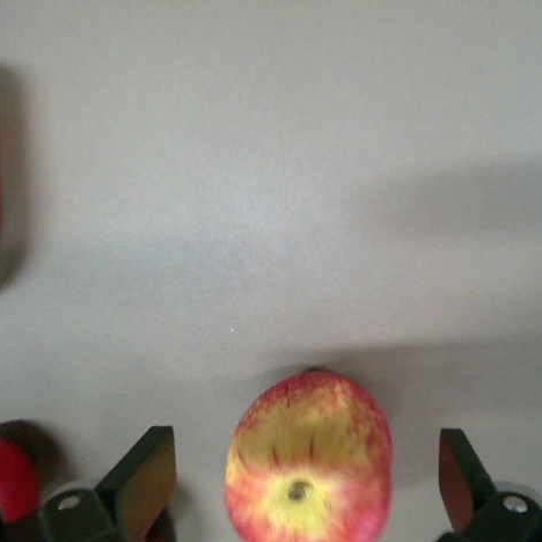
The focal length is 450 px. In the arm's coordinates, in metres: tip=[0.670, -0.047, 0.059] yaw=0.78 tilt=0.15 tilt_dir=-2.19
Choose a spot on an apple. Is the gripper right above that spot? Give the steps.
Apple: at (306, 492)
Where the gripper would land: (306, 452)
Offset right in the image ≈ 0.000 m
Offset up in the image ≈ -0.016 m
Image right, in the arm's axes = (cos(yaw), sin(yaw)) = (cos(0.78), sin(0.78)) = (0.711, 0.703)
Image up, in the arm's axes = (-sin(yaw), cos(yaw)) = (-0.703, 0.711)
Move = offset right × image right + offset up × image up = 0.000 × (0.711, 0.703) + (-0.016) × (-0.703, 0.711) = (0.011, -0.011) m
Target = tip + move = (0.670, -0.047) + (0.011, -0.011) = (0.681, -0.058) m
Length of the move = √(0.011² + (-0.011)²) = 0.016 m
Lined up (within 0.02 m)? 0.016 < 0.02, so yes
